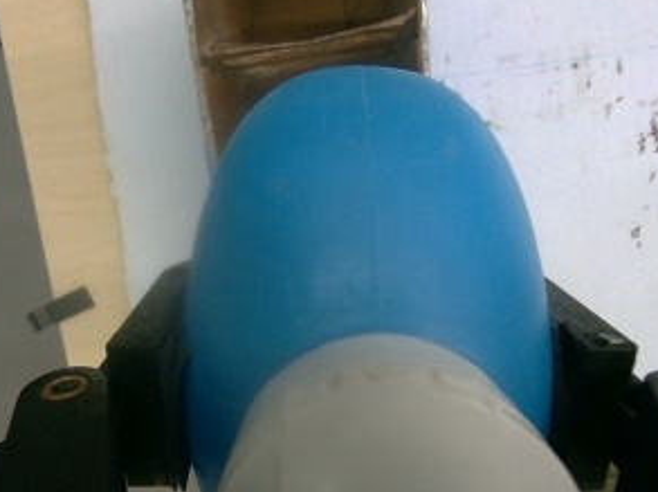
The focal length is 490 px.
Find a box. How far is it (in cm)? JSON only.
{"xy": [293, 30], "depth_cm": 37.1}
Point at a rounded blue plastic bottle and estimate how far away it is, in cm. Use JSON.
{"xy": [367, 239], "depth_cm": 7.3}
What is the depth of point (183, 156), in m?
0.407
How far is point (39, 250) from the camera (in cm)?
113.1
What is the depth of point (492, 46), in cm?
36.6
